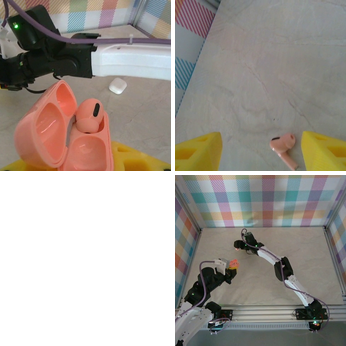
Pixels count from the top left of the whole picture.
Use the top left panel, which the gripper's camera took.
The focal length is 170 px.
<question>Width of the small closed white case at pixel <118, 86> greater than 0.02 m?</question>
<answer>Yes.</answer>
<question>Let me check the distance from the small closed white case at pixel <118, 86> to the salmon-pink charging case at pixel <83, 156>.</question>
<answer>They're about 0.439 m apart.</answer>
